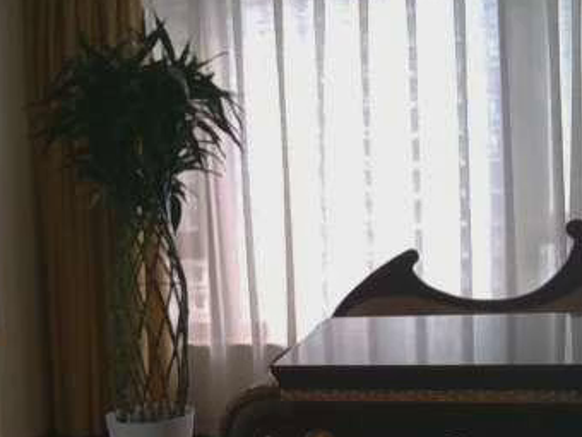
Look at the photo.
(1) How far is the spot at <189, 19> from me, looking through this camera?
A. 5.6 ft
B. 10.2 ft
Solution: B
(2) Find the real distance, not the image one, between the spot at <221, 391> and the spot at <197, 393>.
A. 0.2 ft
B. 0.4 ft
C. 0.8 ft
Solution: B
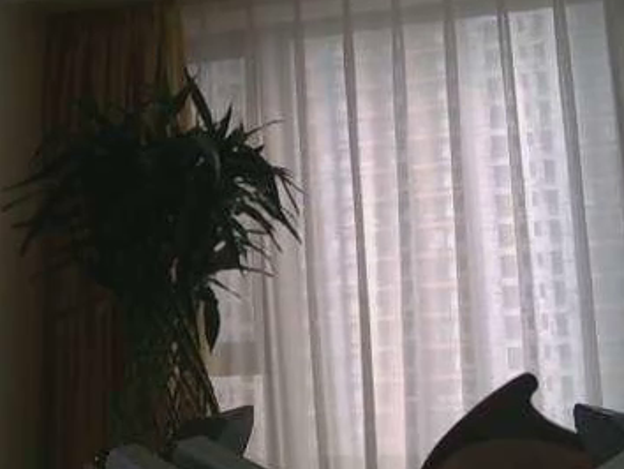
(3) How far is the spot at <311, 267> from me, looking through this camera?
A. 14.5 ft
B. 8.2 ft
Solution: B
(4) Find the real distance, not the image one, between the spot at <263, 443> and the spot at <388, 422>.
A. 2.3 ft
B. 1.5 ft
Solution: B
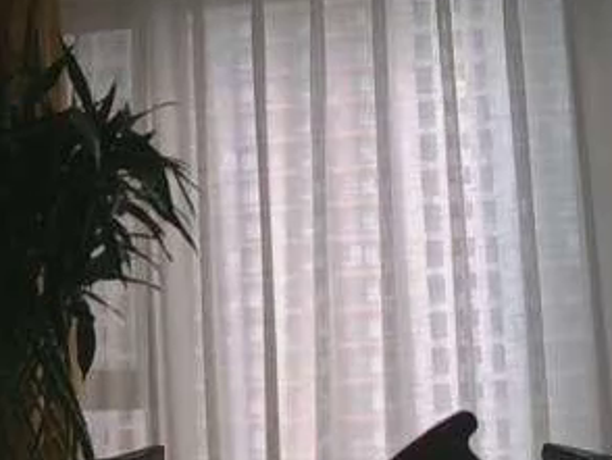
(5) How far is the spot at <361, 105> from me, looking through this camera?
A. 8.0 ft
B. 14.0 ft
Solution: A
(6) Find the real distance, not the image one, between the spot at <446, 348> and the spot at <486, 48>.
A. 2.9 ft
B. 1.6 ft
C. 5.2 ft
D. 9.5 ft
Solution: A
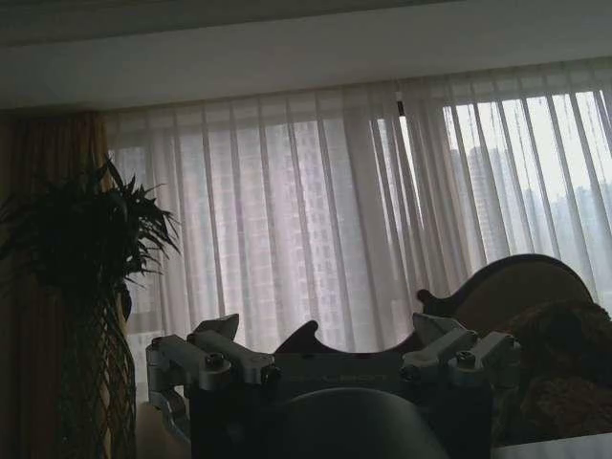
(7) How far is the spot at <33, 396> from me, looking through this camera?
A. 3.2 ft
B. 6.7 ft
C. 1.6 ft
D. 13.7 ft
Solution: B
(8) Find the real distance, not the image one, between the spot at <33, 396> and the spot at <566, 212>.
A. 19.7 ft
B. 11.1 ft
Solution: B
